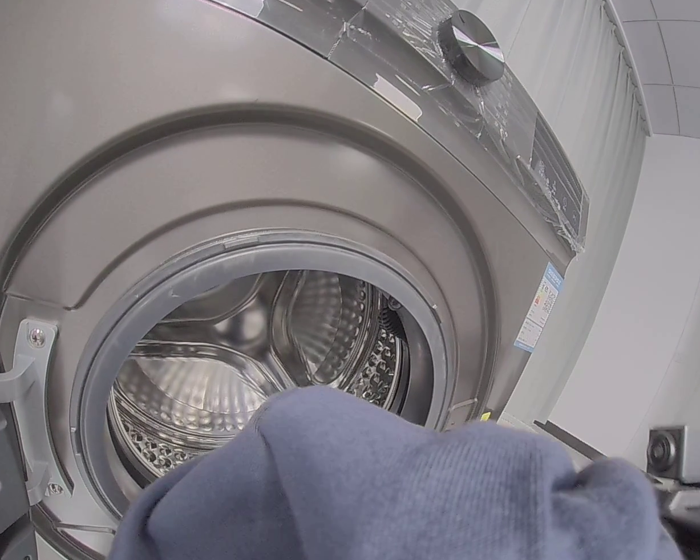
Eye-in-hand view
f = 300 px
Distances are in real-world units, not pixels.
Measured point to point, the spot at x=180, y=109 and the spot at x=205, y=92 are 1.4 centimetres apart.
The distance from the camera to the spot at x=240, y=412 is 47.7 centimetres.
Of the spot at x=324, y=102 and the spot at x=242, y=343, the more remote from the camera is the spot at x=242, y=343.
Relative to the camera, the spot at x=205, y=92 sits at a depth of 13.6 centimetres.
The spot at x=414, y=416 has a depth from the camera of 29.2 centimetres.
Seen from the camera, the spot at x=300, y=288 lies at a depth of 49.6 centimetres.
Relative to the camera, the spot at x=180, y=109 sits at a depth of 13.3 centimetres.
